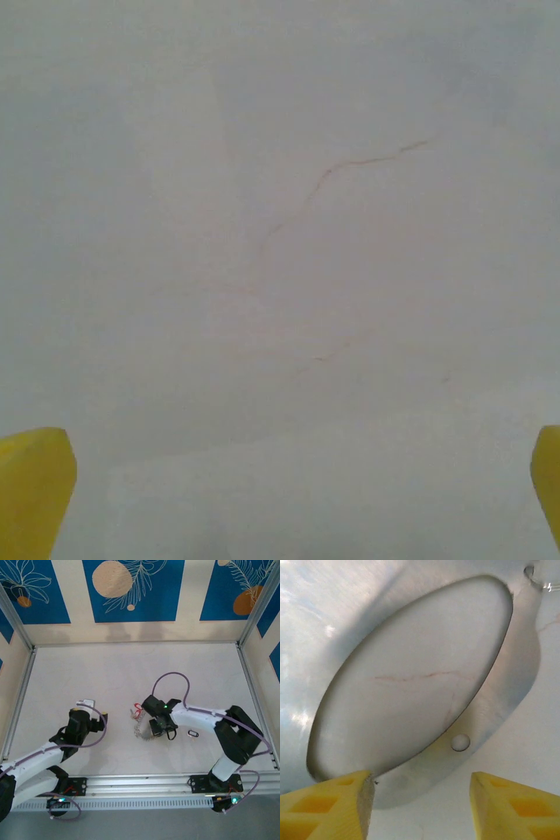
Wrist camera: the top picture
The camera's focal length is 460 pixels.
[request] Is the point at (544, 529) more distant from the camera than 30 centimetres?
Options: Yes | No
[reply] No
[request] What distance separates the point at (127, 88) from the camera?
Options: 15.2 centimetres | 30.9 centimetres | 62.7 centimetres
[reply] 30.9 centimetres
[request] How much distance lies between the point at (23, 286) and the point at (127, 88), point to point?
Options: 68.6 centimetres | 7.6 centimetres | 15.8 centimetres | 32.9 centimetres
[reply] 15.8 centimetres
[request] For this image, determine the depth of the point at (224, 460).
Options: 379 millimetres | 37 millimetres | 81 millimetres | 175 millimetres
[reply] 175 millimetres
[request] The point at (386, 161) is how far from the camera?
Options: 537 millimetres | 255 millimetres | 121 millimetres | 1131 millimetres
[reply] 255 millimetres
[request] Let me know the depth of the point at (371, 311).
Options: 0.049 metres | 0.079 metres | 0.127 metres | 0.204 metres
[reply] 0.204 metres
